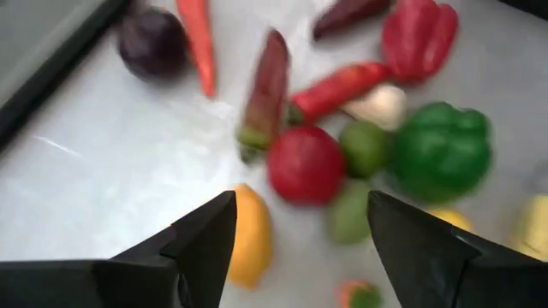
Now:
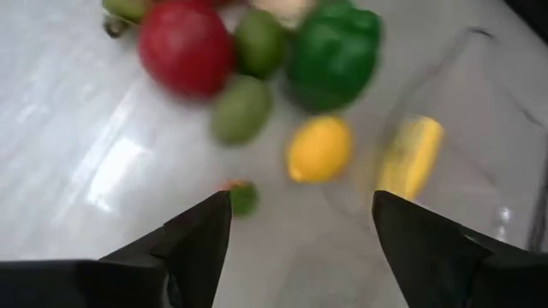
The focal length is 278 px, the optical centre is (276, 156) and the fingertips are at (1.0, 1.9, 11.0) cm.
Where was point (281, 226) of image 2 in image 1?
out of view
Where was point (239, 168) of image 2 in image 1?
[359, 268]
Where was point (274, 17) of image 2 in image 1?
[376, 125]
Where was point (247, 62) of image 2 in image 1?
[355, 167]
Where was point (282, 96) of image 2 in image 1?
[387, 189]
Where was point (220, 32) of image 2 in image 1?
[332, 149]
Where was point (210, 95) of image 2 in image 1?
[326, 202]
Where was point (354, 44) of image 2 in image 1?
[463, 143]
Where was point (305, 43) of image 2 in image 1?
[411, 148]
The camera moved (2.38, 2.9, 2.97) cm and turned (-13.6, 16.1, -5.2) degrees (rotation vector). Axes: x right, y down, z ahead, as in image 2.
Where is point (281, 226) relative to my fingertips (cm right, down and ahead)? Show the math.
Same point in image 1: out of view, so can't triangulate
Depth ≈ 25.1 cm
Right of the camera = (x - centre x) * depth / focal length = (281 - 276) * 25.1 / 278 = 0.5 cm
Down from the camera = (y - centre y) * depth / focal length = (226 - 156) * 25.1 / 278 = 6.3 cm
Offset = (right, down, depth) - fingertips = (0.5, 6.3, 25.1) - (1.0, 1.9, 11.0) = (-0.5, 4.4, 14.1) cm
If I closed now, would that point be between the fingertips? no
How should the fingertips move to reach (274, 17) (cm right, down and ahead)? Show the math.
Same point in image 1: (376, 125)
Lens distortion: small
Corrected for the turn = (376, 125) rotated by (13.6, -16.1, 5.2) degrees = (302, 65)
Parallax in y = 65 - 17 = 48 px
Pixels from centre = 65 - 156 = -91 px
Depth = (focal length * move down - pixels from centre * move ahead) / parallax = (278 * 2.9 - (-91) * 2.97) / 48 = (806.2 - (-270.27)) / 48 = 1076.47 / 48 = 22.4 cm
Right of the camera ≈ -0.2 cm
Down from the camera ≈ -11.3 cm
Offset = (right, down, depth) - fingertips = (-0.2, -11.3, 22.4) - (1.0, 1.9, 11.0) = (-1.2, -13.2, 11.4) cm
If I closed now, would that point be between the fingertips? no
